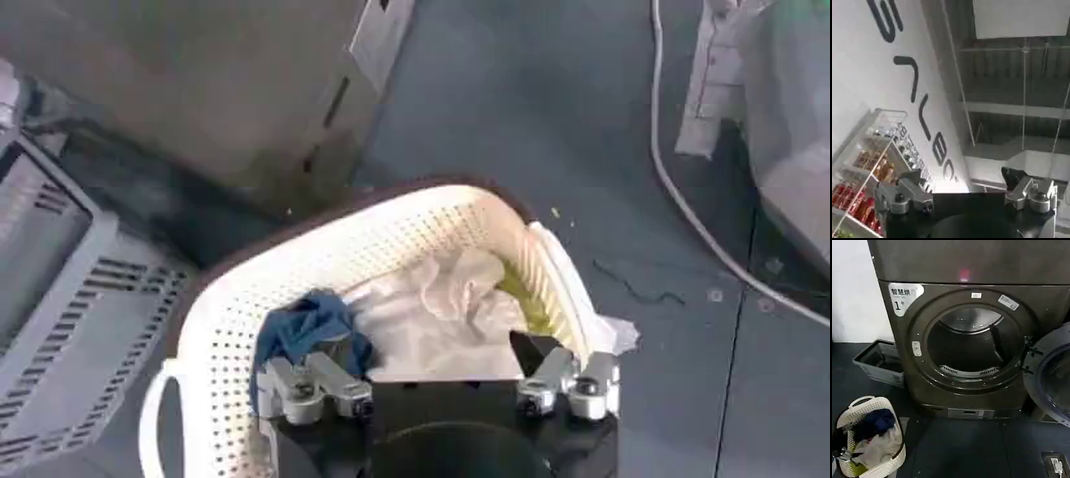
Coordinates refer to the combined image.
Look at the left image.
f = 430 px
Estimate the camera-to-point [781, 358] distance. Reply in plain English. I'd estimate 40.9 cm.
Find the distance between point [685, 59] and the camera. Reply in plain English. 50.3 cm.
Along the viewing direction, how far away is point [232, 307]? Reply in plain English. It's 41.1 cm away.
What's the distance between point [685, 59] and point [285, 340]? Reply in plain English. They're about 55.7 cm apart.
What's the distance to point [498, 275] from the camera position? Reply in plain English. It's roughly 44.1 cm from the lens.
